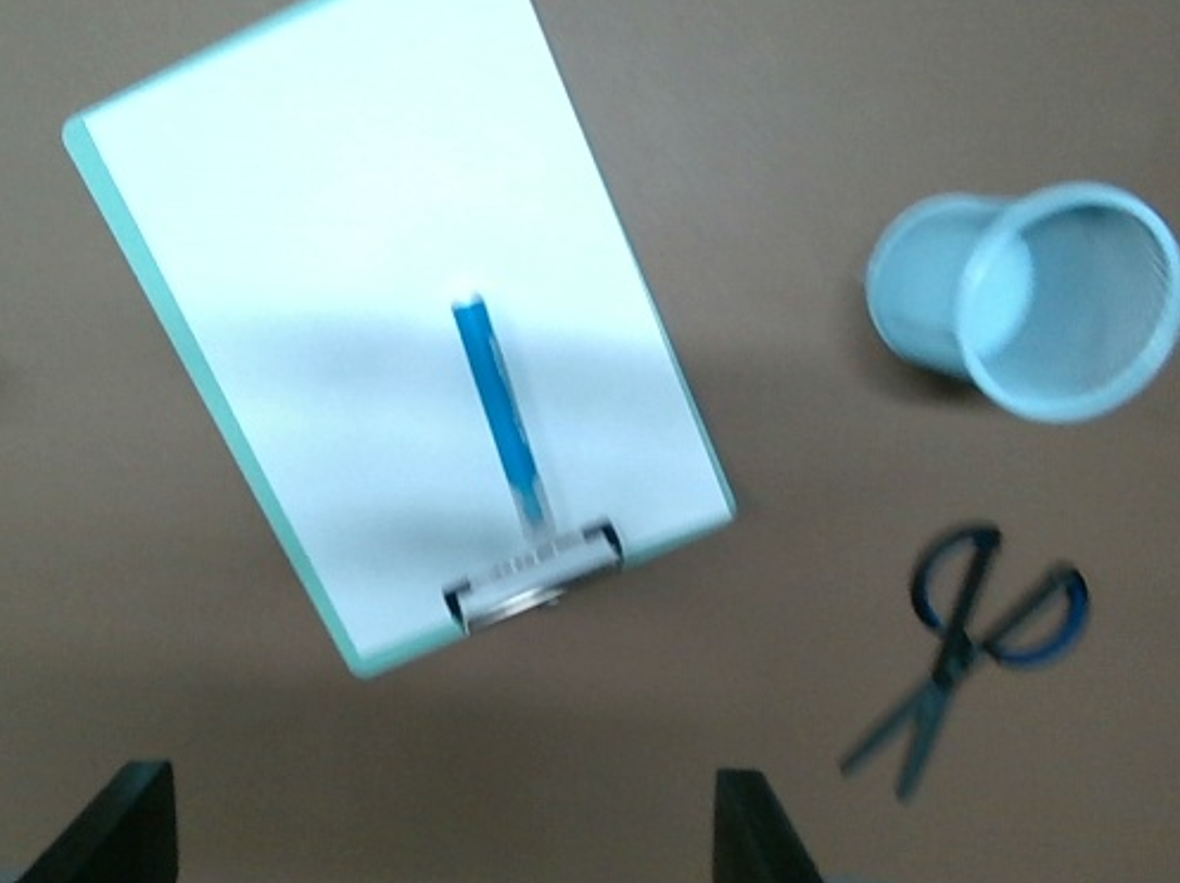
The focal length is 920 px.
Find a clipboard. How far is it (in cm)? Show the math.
Position in the image: (390, 288)
Edge pixels: (273, 16), (557, 601)
Size in pixels = sqrt((557 - 273)^2 + (601 - 16)^2) = 650 px
Physical size: about 31.2 cm
Depth = focal length * physical size / size in pixels = 920 * 31.2 / 650 = 44.2 cm
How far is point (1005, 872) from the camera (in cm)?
53.3
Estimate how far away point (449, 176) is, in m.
0.43
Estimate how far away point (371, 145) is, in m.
0.43
